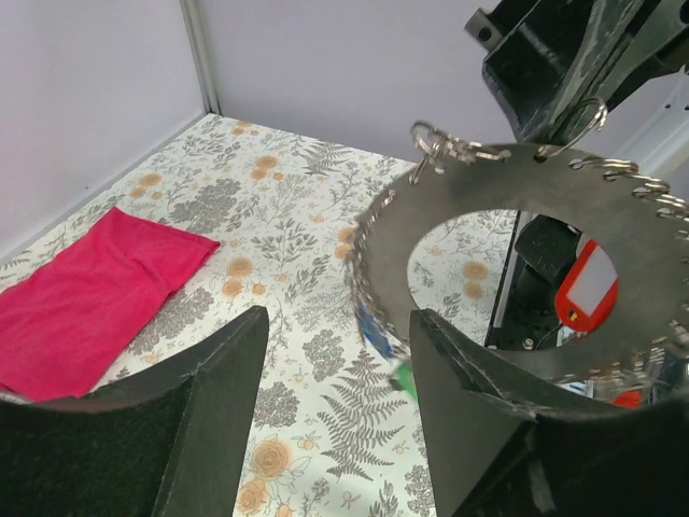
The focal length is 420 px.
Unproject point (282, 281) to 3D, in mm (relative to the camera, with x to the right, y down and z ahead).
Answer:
(-95, 26, 618)

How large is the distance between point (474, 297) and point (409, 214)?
479mm

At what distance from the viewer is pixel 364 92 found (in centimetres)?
82.8

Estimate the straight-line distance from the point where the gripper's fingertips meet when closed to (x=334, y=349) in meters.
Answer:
0.402

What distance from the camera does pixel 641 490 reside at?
0.040 meters

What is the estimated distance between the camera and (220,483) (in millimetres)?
95

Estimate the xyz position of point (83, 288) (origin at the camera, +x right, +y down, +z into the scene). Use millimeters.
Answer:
(-371, 34, 583)

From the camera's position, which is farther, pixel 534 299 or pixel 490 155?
pixel 534 299

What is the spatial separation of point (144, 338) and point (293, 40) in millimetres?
622

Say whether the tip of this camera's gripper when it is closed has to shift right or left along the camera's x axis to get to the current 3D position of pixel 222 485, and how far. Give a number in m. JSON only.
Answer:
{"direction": "left", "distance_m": 0.025}

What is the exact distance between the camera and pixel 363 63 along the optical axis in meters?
0.791

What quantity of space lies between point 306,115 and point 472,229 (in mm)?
458

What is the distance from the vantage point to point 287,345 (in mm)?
544

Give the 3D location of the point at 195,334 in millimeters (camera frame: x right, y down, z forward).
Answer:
(-201, 93, 554)

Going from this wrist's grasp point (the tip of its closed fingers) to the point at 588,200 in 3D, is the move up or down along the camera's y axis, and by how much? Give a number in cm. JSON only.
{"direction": "up", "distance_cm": 4.0}

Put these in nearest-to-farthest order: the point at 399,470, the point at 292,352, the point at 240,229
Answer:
the point at 399,470, the point at 292,352, the point at 240,229

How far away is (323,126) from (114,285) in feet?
1.793

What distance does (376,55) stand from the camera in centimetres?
77.1

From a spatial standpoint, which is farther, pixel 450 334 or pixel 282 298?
pixel 282 298

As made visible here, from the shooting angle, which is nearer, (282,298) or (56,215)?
(282,298)

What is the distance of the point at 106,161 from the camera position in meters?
0.783

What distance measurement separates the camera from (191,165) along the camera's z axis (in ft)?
2.679

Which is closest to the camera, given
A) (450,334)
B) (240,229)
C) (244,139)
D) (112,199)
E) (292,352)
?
(450,334)

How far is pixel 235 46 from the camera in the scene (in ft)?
2.876

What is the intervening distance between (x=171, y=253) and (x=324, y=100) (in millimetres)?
463

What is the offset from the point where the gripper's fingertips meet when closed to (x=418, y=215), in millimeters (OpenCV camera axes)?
(30, -36, 4)

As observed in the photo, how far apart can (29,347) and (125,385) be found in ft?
1.848
